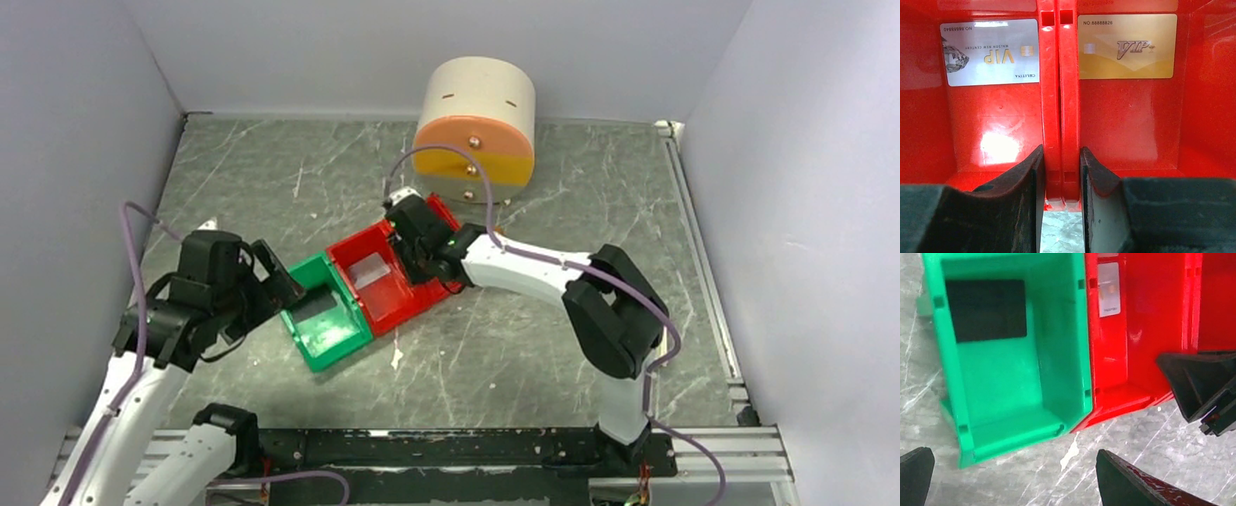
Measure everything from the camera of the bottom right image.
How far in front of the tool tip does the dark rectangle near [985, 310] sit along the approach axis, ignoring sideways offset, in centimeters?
16.4 centimeters.
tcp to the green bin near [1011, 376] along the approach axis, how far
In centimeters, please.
15.2 centimeters.
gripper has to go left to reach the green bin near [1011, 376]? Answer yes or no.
Yes.
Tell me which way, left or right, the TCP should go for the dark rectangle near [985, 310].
Left.
